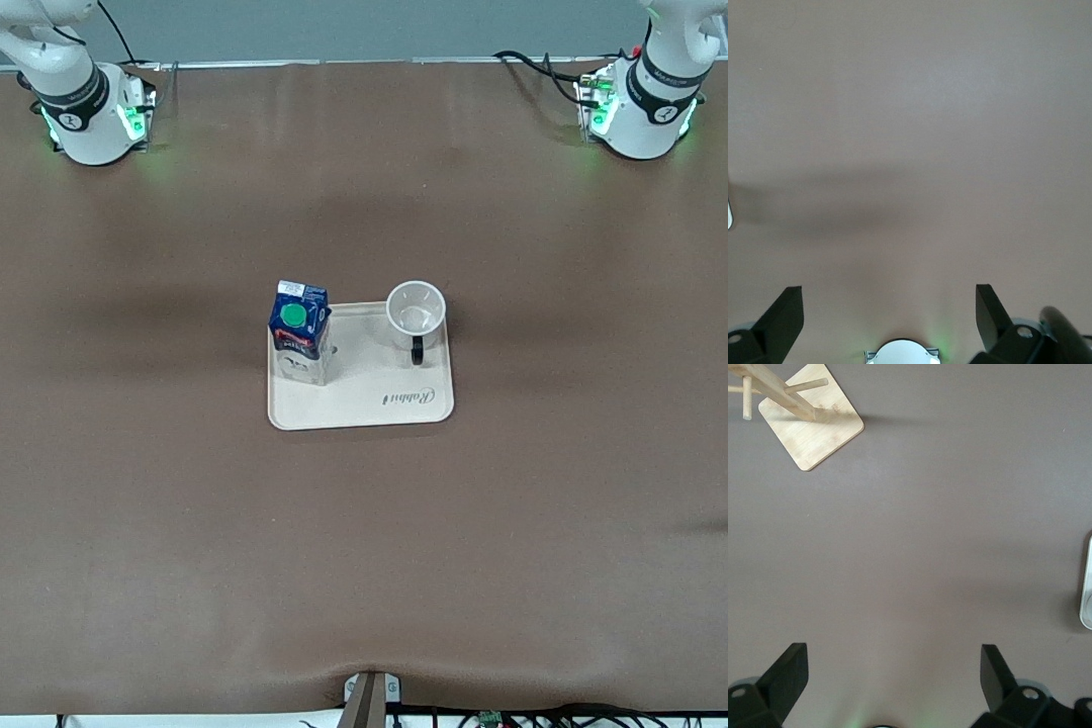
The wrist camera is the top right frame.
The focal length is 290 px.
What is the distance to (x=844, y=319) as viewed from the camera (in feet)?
2.334

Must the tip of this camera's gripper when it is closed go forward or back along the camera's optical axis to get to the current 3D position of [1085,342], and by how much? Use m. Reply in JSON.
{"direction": "back", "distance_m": 0.068}

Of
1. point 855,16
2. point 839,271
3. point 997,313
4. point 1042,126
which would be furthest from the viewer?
point 839,271

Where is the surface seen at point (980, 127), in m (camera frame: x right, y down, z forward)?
(0.150, -0.114, 0.621)

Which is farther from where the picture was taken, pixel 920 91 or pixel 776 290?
pixel 776 290

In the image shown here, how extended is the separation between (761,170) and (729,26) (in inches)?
11.55

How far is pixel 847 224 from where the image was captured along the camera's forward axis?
0.662 metres

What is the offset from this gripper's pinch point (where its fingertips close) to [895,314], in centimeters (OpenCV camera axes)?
(-2.5, 26.2, 54.6)

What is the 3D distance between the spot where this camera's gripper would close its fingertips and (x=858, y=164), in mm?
492

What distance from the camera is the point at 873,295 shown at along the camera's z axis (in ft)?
2.292

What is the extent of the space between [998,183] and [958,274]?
0.233 m

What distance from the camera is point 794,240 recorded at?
0.669 metres

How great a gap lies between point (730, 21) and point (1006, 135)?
60.5 cm

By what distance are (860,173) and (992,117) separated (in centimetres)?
30.6

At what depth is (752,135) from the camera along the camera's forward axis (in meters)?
0.621

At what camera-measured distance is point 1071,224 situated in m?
0.664

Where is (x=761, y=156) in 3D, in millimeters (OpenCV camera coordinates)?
(-321, -55, 630)

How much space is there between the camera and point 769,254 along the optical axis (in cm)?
67.6

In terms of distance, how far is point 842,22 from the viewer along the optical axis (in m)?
0.579

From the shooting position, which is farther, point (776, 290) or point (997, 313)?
point (776, 290)

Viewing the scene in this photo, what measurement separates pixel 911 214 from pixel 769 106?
1.250 feet

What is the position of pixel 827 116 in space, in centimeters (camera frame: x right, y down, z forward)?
(-17.4, -13.7, 61.4)

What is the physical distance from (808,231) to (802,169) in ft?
0.470

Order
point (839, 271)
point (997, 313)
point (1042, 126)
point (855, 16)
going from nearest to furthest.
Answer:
point (997, 313), point (855, 16), point (1042, 126), point (839, 271)

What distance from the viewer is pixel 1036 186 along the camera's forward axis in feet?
2.122

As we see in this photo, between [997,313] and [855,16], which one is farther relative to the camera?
[855,16]

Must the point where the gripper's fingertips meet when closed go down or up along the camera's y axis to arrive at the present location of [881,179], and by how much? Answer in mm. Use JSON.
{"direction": "up", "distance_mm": 66}
